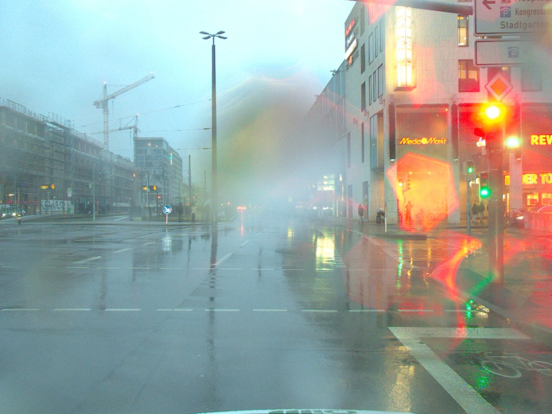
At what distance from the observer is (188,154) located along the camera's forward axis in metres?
39.4

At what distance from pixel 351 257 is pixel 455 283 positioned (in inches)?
1802

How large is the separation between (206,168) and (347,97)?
26910 mm

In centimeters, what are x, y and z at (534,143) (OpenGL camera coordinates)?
(2109, 497, -4510)

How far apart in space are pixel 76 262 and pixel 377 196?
131ft

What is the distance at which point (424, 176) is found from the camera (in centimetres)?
5120

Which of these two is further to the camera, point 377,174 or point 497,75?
point 377,174

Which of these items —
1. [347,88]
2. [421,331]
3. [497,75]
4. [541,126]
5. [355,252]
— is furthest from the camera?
[347,88]

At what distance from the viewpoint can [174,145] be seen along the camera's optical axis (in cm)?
3920

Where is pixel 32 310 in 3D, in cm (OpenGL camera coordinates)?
(-335, -136, -772)

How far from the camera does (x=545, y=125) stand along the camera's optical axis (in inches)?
1903

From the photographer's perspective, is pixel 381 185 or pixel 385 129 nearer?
pixel 385 129

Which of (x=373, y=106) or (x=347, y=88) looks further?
(x=347, y=88)

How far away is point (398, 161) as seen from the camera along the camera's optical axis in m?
48.6

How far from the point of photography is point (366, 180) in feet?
173

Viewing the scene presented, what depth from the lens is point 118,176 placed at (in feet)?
126

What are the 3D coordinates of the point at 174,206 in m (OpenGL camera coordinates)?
(-7.19, 0.03, -39.38)

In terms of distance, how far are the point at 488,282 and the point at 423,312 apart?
340 cm

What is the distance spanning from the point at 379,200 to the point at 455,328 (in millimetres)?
44751

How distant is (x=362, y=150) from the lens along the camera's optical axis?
5428cm

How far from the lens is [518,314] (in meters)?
7.82

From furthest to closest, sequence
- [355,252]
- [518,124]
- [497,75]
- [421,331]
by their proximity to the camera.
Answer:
[355,252] > [518,124] > [497,75] > [421,331]

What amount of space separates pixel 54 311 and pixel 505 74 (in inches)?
347
